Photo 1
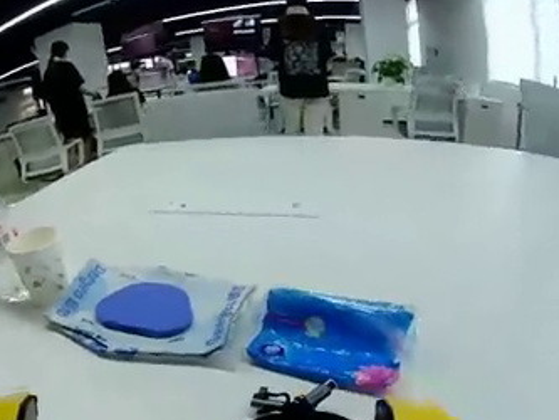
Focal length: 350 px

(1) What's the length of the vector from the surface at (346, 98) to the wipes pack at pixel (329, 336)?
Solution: 302.0 cm
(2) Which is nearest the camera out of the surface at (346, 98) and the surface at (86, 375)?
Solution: the surface at (86, 375)
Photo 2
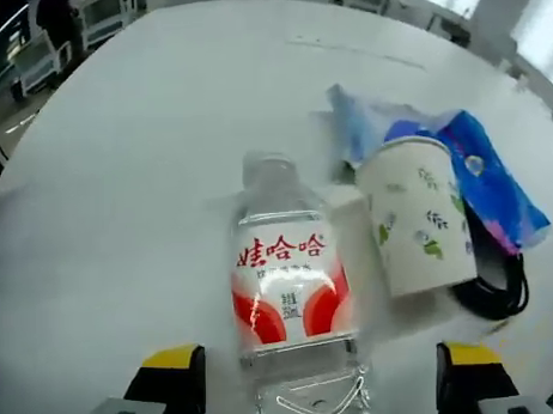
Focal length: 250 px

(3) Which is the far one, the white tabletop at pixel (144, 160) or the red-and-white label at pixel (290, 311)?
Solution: the white tabletop
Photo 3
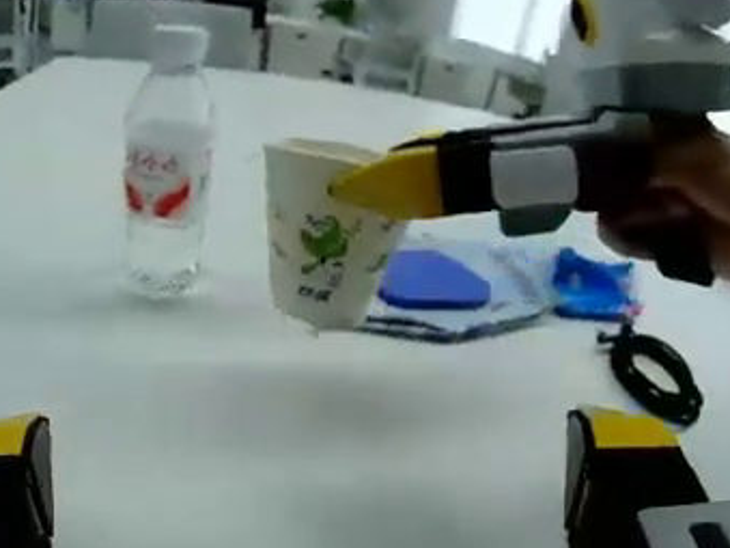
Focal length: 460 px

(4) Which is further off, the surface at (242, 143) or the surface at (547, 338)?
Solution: the surface at (242, 143)
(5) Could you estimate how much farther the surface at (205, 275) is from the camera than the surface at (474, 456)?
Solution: 7.5 cm
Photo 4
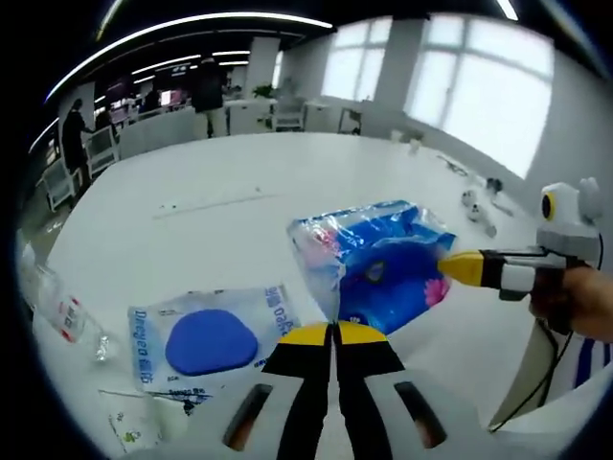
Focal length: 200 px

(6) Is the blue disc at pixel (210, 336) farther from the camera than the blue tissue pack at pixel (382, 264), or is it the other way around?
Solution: the blue disc
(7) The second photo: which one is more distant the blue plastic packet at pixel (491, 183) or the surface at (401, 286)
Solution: the blue plastic packet at pixel (491, 183)
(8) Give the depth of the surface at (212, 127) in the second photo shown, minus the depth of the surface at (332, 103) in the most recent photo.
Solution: -276.6 cm
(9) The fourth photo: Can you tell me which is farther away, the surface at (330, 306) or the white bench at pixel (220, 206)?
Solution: the white bench at pixel (220, 206)
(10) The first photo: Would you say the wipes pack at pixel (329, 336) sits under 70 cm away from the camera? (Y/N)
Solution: Y
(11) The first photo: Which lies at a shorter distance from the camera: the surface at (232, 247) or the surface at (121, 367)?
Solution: the surface at (121, 367)
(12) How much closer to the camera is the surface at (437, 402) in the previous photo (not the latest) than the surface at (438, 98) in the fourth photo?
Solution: 139.0 cm
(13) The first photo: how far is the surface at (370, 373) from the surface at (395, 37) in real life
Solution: 566.2 cm
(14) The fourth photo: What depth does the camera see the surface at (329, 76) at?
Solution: 317.1 cm
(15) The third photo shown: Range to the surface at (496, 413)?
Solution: 28.4 cm
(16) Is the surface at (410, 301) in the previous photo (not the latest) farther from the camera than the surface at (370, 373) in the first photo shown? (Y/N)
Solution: Y
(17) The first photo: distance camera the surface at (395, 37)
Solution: 483.2 cm
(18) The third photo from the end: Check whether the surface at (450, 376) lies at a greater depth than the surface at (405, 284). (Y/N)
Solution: N
